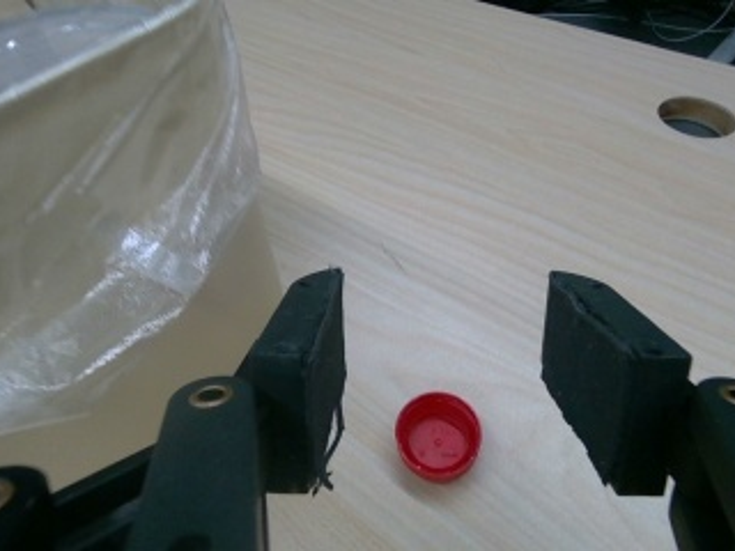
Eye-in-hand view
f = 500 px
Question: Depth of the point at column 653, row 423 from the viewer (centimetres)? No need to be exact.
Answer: 7 centimetres

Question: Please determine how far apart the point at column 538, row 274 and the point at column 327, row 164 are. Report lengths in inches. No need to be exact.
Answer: 6 inches

